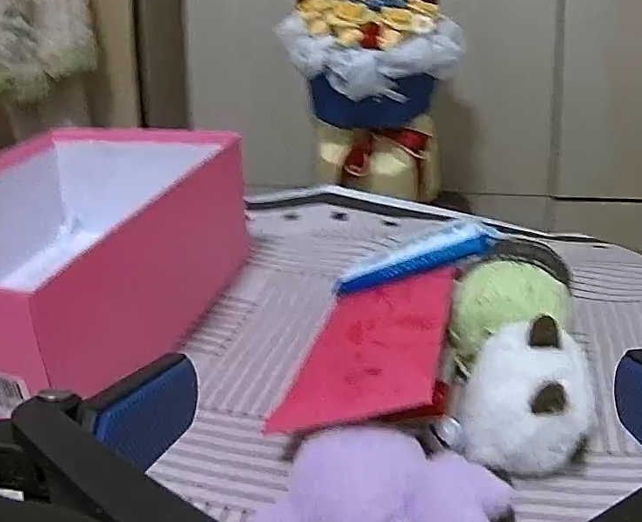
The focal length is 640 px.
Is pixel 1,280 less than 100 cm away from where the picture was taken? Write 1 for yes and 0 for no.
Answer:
1
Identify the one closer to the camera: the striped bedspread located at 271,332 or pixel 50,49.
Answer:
The striped bedspread located at 271,332.
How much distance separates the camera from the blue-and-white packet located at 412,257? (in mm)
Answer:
468 mm.
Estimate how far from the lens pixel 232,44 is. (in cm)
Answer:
119.0 cm.
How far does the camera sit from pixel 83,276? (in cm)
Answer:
33.2 cm.
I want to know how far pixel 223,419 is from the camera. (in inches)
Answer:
15.0 in.
